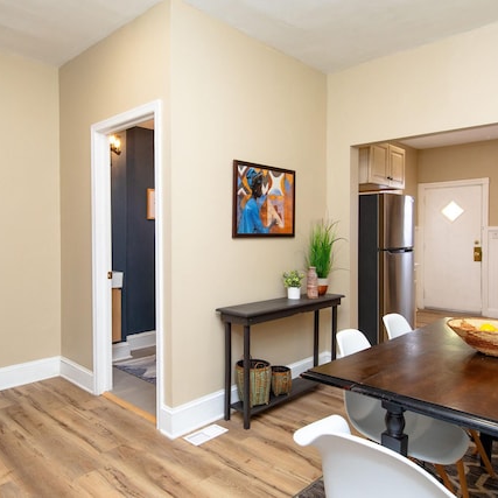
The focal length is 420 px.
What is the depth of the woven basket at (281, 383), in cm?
309.0
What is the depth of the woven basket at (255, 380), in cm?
289.5
